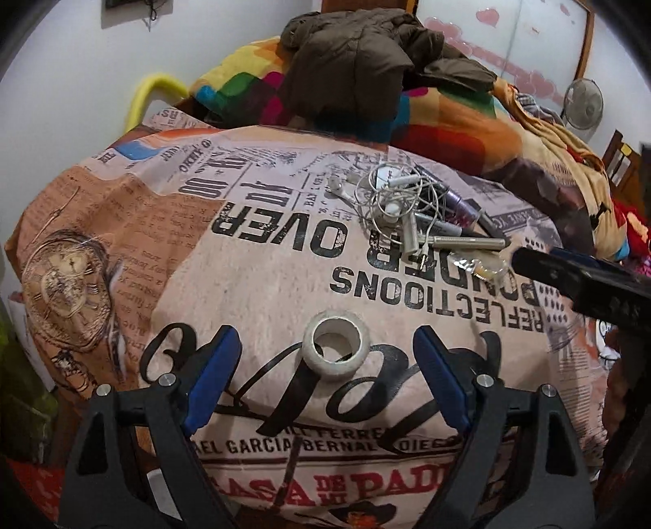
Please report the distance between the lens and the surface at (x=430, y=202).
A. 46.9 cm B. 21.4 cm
B.
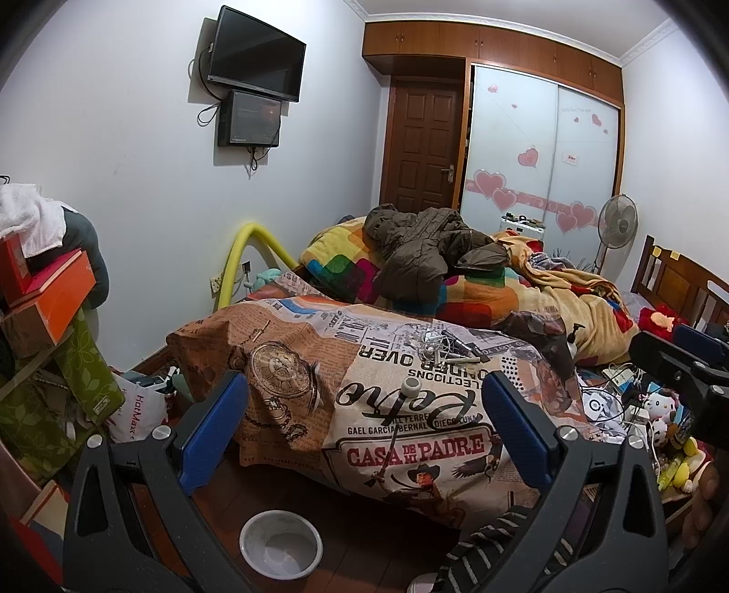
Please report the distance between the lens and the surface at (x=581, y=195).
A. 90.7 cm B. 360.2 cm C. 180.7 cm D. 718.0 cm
C.
